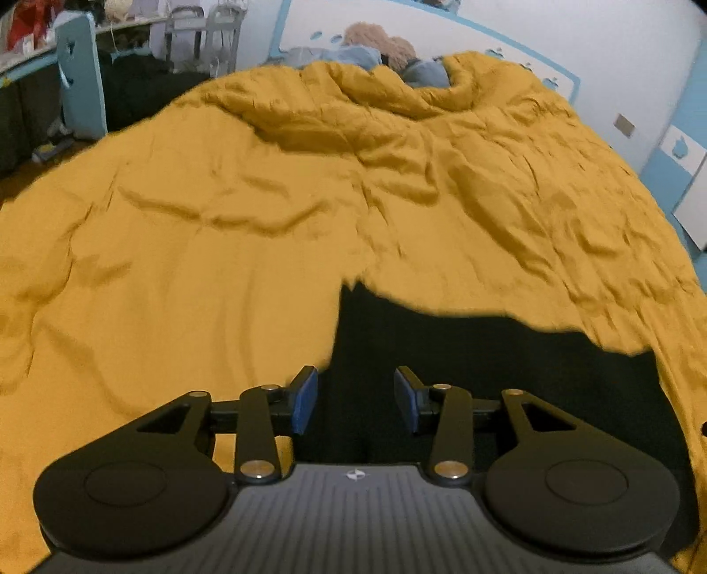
- Is the point at (86, 345) nearer the camera than the point at (460, 368) is? Yes or no?
= Yes
- how far is it the point at (460, 368) to the point at (434, 260)
Measure in millimetres. No need to be exact. Number only.
= 158
- How far is the point at (465, 72) from the point at (433, 375)? Measure in millimetres. No need to be exact. Number only.
= 979
